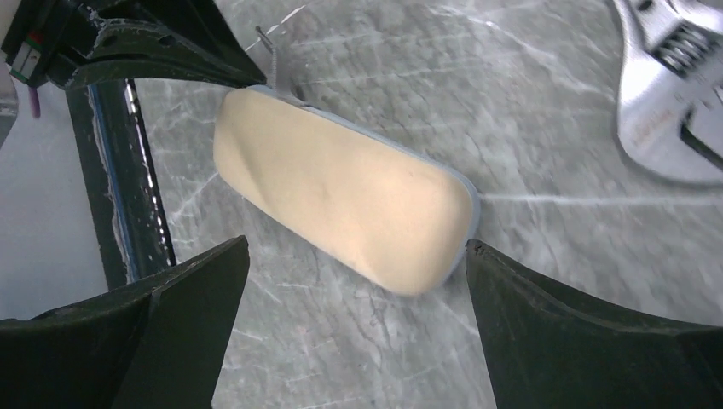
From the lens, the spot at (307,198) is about 20.7 centimeters away.
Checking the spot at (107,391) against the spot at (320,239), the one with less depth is the spot at (107,391).
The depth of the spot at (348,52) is 25.6 centimeters.
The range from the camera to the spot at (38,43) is 16.5 centimeters.
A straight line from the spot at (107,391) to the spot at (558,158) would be 20.5 centimeters long.
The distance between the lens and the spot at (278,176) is 21.6 centimeters.
